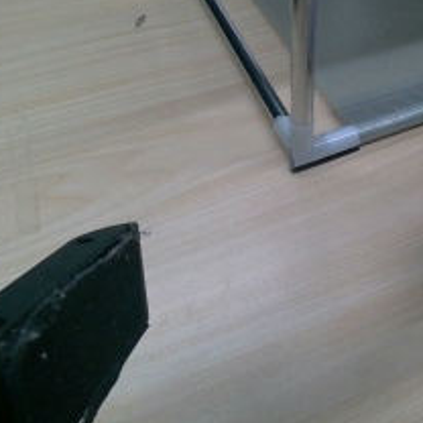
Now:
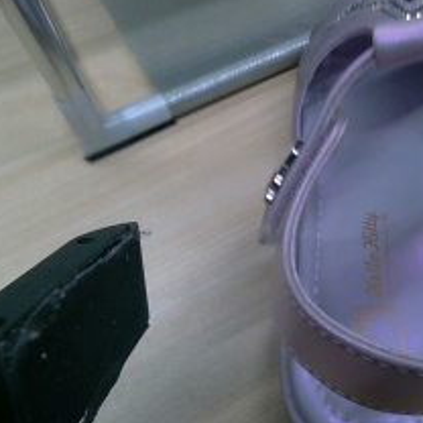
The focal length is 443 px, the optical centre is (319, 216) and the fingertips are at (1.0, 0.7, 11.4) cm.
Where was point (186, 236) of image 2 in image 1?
[377, 239]
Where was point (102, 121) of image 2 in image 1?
[312, 140]
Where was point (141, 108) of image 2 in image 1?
[340, 134]
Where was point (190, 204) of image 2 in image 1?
[378, 214]
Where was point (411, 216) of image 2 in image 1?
out of view
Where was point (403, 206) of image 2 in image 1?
out of view
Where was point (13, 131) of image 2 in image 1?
[228, 140]
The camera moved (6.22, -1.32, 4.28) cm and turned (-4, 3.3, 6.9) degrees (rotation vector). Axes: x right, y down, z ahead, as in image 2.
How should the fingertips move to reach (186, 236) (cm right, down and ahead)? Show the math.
In image 1: (377, 239)
Lens distortion: small
Without the rotation = (377, 239) rotated by (4, -3.3, -6.9) degrees = (352, 203)
Shift in x = 352 - 186 = 166 px
Pixels from centre = 352 - 319 = 33 px
Depth = (focal length * move right - pixels from centre * move ahead) / shift = (443 * 6.22 - 33 * 4.28) / 166 = (2755.46 - 141.24) / 166 = 2614.22 / 166 = 15.7 cm
Right of the camera = (x - centre x) * depth / focal length = (186 - 319) * 15.7 / 443 = -4.7 cm
Down from the camera = (y - centre y) * depth / focal length = (236 - 216) * 15.7 / 443 = 0.7 cm
From the fingertips = (right, down, depth) - fingertips = (-4.7, 0.7, 15.7) - (1.0, 0.7, 11.4) = (-5.7, 0.0, 4.3) cm
Between the fingers? no
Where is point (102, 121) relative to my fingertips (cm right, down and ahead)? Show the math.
In image 1: (312, 140)
Lens distortion: small
Without the rotation = (312, 140) rotated by (4, -3.3, -6.9) degrees = (275, 110)
Shift in x = 275 - 102 = 173 px
Pixels from centre = 275 - 319 = -44 px
Depth = (focal length * move right - pixels from centre * move ahead) / shift = (443 * 6.22 - (-44) * 4.28) / 173 = (2755.46 - (-188.32)) / 173 = 2943.78 / 173 = 17.0 cm
Right of the camera = (x - centre x) * depth / focal length = (102 - 319) * 17.0 / 443 = -8.3 cm
Down from the camera = (y - centre y) * depth / focal length = (121 - 216) * 17.0 / 443 = -3.6 cm
From the fingertips = (right, down, depth) - fingertips = (-8.3, -3.6, 17.0) - (1.0, 0.7, 11.4) = (-9.3, -4.3, 5.6) cm
Between the fingers? no
